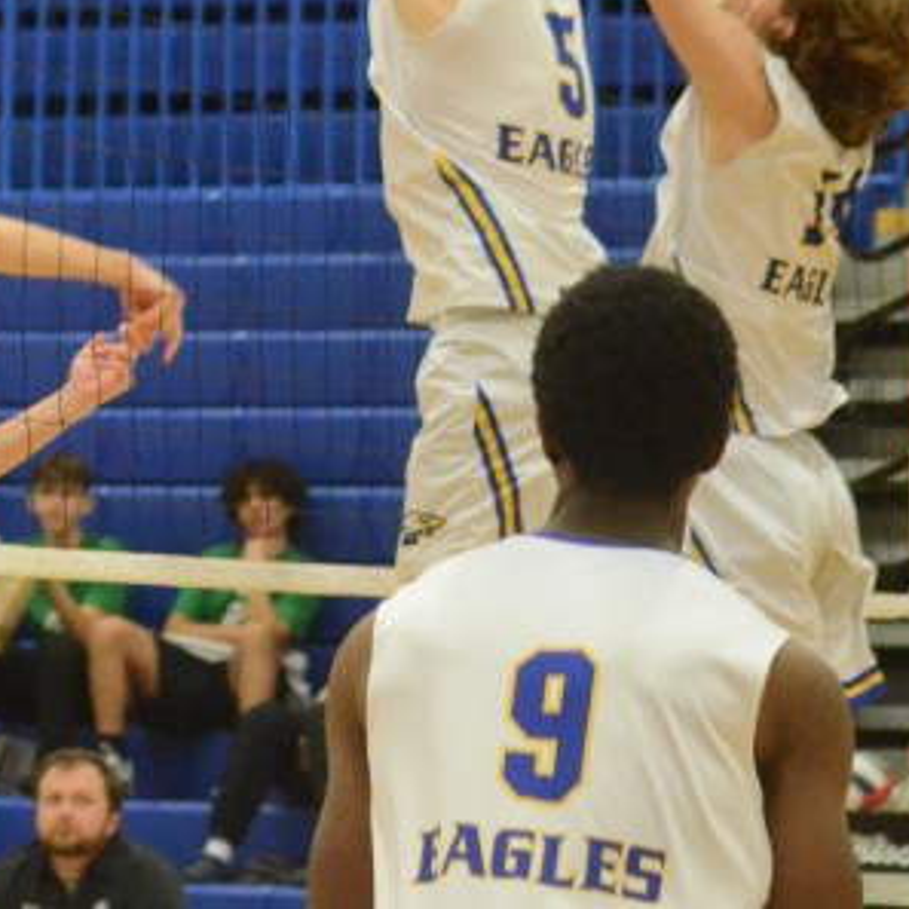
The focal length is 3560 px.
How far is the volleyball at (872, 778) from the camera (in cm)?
1057.8
